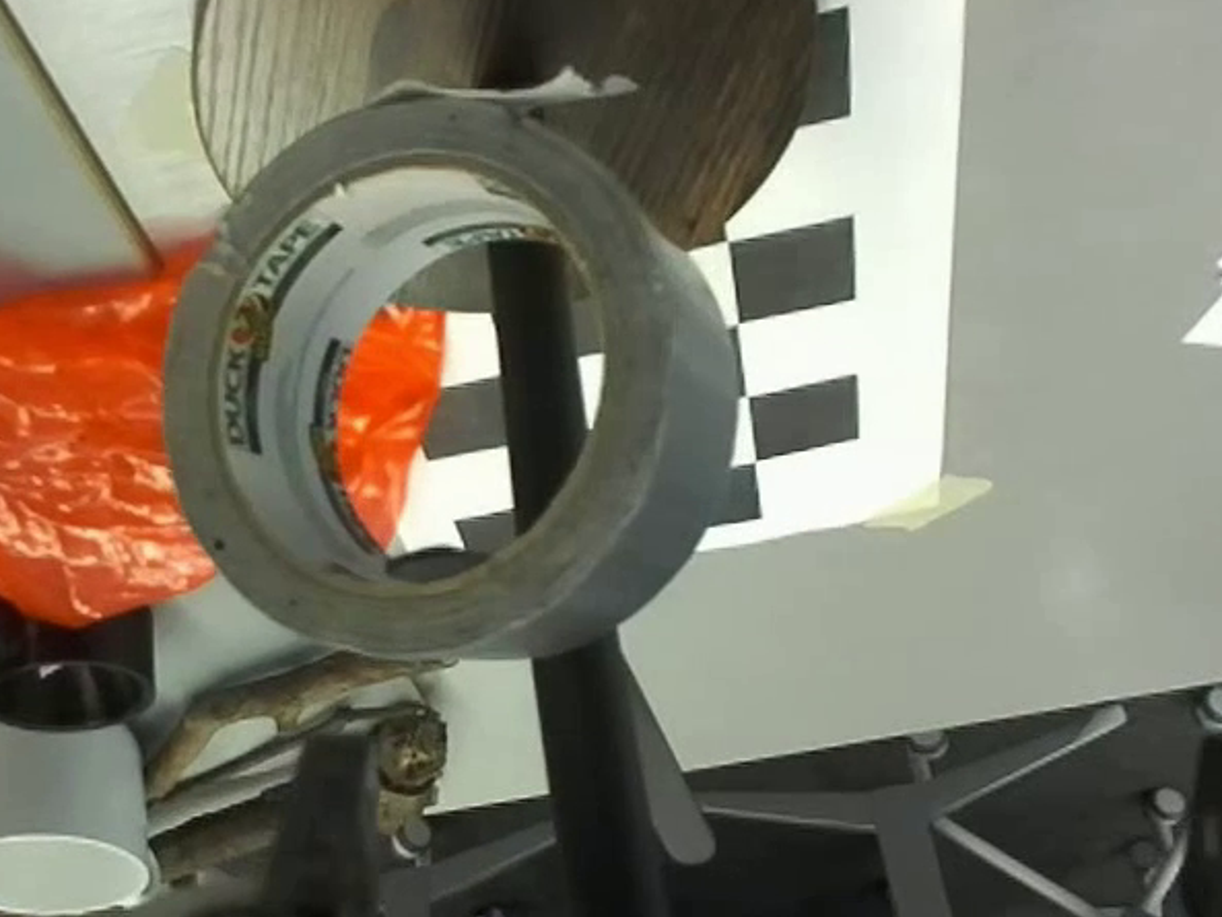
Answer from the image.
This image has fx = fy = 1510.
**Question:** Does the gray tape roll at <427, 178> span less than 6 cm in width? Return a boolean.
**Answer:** false

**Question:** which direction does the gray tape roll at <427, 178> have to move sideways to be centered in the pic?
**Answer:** right

